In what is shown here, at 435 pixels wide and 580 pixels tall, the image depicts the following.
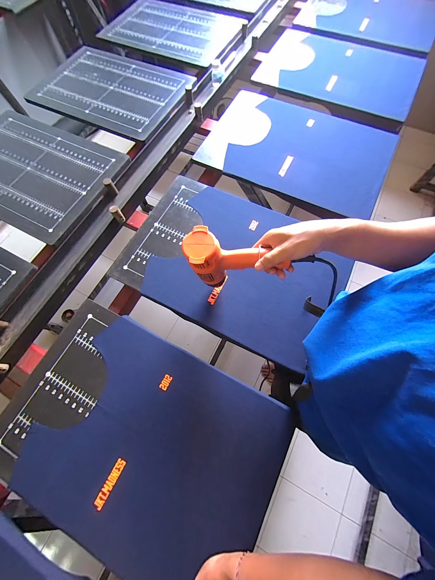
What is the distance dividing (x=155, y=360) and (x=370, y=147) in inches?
39.10

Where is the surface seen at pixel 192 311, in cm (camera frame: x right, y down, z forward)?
(-6.6, 5.6, 56.5)

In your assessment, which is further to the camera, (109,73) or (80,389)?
(109,73)

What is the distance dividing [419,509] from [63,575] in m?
0.622

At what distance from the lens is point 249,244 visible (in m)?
0.655

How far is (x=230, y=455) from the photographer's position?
0.488 m

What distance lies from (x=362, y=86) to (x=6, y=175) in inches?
56.61

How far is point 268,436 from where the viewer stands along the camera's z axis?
0.482 m

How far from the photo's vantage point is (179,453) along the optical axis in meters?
0.488

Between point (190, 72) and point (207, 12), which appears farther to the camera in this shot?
point (207, 12)

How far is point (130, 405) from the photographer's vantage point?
0.492 m

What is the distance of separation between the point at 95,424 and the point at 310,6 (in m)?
2.080

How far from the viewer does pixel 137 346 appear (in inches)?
20.86

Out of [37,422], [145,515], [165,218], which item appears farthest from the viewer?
[165,218]

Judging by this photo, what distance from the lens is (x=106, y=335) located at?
552mm

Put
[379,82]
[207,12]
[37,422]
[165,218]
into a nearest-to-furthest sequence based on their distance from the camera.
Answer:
[37,422] < [165,218] < [379,82] < [207,12]

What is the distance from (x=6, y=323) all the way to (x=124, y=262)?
325mm

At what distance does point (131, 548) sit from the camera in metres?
0.417

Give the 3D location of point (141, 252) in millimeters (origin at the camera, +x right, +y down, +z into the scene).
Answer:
(-222, -110, 631)

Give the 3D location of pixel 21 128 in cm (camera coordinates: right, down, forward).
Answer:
(-77.2, -63.7, 85.4)

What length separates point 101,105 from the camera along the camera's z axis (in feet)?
2.898

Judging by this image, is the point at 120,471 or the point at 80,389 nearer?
the point at 120,471

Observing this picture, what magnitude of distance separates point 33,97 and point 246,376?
1688 mm
